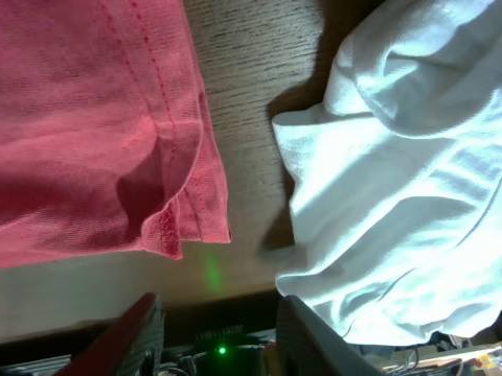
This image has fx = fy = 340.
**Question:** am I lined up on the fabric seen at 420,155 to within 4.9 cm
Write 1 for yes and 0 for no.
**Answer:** 0

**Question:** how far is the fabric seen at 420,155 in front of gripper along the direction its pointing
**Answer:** Roughly 35 mm

